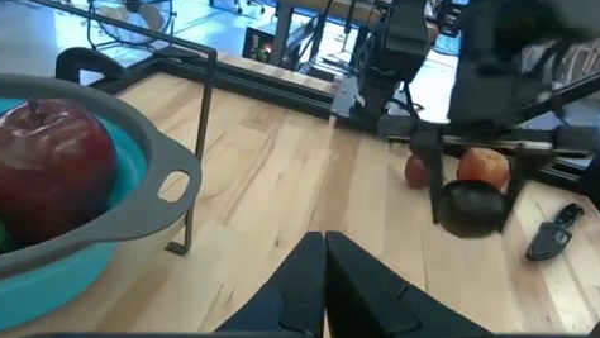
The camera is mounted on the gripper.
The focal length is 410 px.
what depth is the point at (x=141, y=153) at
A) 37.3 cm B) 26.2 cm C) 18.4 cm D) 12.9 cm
B) 26.2 cm
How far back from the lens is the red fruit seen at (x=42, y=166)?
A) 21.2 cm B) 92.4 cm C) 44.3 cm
A) 21.2 cm
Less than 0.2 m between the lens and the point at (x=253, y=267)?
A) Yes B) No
B) No
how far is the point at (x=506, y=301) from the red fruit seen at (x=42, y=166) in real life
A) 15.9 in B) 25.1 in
A) 15.9 in
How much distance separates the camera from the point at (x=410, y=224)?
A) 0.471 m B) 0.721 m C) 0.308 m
A) 0.471 m
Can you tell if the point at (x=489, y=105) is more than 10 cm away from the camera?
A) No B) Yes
B) Yes
